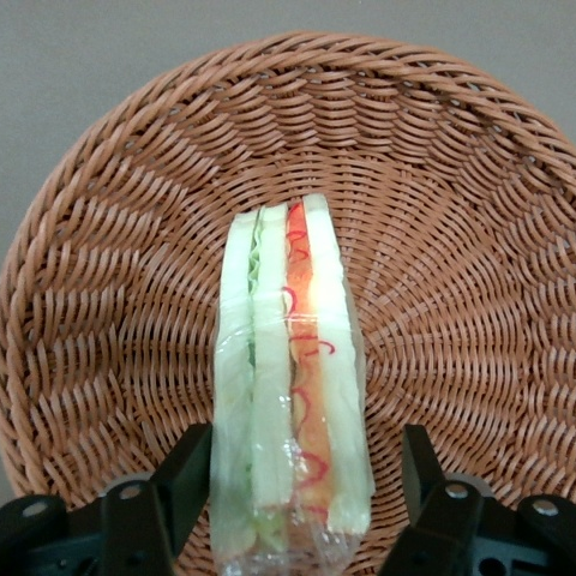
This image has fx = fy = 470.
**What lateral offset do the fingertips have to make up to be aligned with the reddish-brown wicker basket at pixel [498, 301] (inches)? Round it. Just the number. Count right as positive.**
4

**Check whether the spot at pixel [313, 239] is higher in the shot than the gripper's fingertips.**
yes

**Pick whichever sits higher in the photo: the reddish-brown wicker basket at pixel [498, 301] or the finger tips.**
the reddish-brown wicker basket at pixel [498, 301]

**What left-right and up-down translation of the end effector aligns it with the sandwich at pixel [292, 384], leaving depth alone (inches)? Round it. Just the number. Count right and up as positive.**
[0, 1]

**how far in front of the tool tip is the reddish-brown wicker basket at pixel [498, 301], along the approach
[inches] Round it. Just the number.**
4

